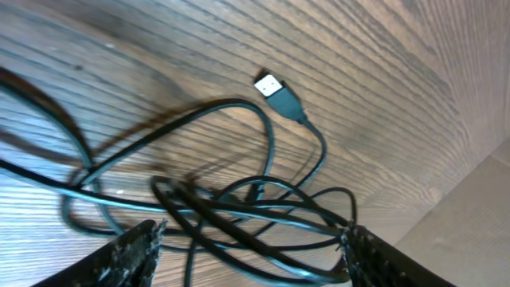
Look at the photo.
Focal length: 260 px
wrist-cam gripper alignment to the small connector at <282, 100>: right by 0.018 metres, then up by 0.025 metres
